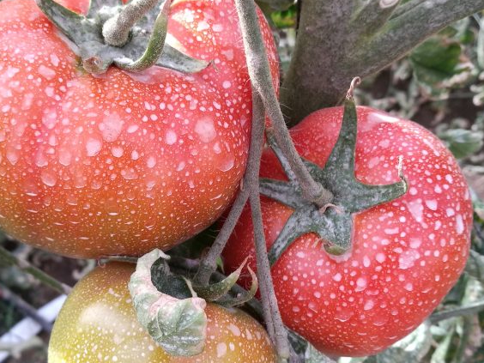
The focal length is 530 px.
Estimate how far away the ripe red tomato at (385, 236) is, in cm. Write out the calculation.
Opposite edges: (368, 106), (368, 355)
Physical size: about 6.9 cm
Apparent size = 355 - 106 = 249 px
Distance = focal length * physical size / apparent size = 530 * 6.9 / 249 = 14.7 cm
